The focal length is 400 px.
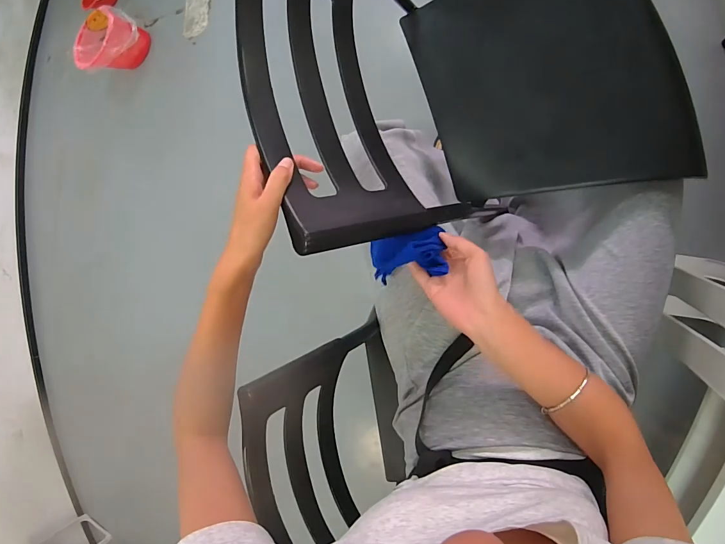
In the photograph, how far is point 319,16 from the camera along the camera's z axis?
1.381 feet

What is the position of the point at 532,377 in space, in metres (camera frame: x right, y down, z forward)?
(0.174, 0.105, 0.364)

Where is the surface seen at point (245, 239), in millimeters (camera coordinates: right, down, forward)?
(-109, -31, 358)

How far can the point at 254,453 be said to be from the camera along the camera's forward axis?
42.1cm

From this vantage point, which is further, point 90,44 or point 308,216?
point 90,44

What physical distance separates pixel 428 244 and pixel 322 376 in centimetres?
22.1

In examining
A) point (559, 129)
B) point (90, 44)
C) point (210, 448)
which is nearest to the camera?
point (210, 448)

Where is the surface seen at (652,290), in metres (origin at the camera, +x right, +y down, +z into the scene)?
(0.389, 0.025, 0.420)

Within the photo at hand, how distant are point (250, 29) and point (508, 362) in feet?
1.489

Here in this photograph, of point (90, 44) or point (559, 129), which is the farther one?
point (90, 44)

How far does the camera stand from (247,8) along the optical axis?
14.15 inches

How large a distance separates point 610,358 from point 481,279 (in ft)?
0.729

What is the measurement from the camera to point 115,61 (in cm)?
122.8

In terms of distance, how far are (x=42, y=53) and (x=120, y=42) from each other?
110.3 centimetres

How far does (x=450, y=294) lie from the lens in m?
0.421

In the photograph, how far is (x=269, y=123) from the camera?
391 millimetres

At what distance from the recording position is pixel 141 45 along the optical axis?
118.2cm

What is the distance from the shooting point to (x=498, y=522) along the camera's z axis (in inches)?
9.32

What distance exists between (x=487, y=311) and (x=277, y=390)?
248 millimetres

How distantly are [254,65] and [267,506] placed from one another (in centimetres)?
53.9

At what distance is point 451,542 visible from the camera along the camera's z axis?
0.223m

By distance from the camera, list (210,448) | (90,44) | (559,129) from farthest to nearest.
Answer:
(90,44), (559,129), (210,448)
